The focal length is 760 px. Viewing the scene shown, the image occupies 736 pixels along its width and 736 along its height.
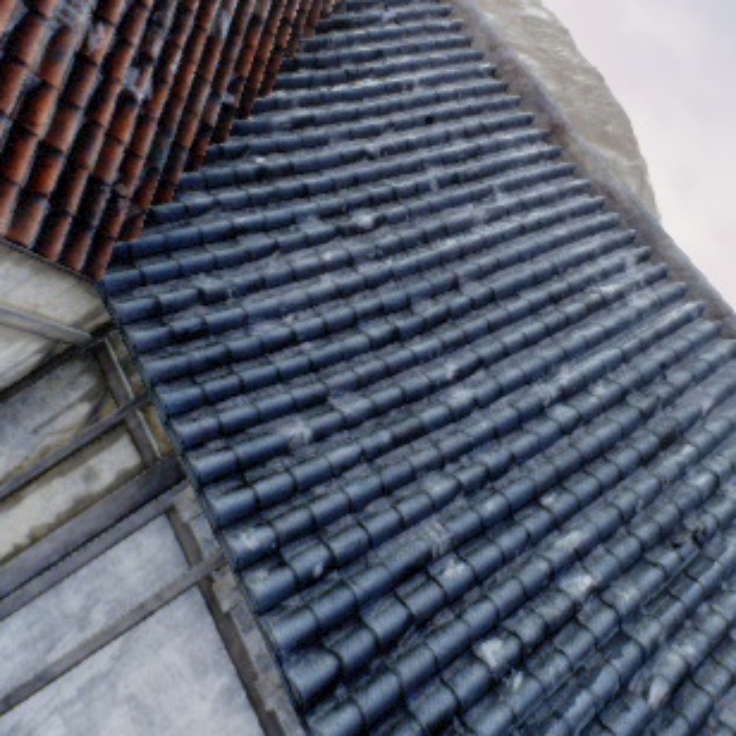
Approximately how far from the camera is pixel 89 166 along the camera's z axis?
141 inches

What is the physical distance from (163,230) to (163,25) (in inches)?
43.0

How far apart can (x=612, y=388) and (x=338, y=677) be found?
7.87ft

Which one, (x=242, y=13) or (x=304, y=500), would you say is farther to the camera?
(x=242, y=13)

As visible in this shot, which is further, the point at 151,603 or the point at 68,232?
the point at 151,603

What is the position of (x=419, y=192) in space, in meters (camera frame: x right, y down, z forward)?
(0.36, -1.23, 5.13)

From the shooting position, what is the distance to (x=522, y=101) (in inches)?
238

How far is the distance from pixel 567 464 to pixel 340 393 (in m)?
1.37

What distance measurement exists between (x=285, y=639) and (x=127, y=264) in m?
1.96

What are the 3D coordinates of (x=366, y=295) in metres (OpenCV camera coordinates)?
(0.00, -0.46, 4.56)

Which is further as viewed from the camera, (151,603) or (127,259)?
(151,603)

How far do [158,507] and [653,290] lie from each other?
3605 millimetres

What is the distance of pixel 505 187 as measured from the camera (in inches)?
214

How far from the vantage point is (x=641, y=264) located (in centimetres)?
559

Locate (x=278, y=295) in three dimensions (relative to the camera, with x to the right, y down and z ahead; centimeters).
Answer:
(-49, -44, 432)

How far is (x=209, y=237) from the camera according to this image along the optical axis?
4.29 meters

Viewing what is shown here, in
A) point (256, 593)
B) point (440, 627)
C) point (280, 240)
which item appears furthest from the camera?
point (280, 240)

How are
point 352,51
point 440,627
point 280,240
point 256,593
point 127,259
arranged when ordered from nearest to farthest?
1. point 256,593
2. point 440,627
3. point 127,259
4. point 280,240
5. point 352,51

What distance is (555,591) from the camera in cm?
410

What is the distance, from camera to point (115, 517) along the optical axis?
4691 millimetres

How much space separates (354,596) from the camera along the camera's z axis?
3670 millimetres

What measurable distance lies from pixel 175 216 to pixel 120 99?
741 millimetres

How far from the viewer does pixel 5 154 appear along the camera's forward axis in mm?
3151
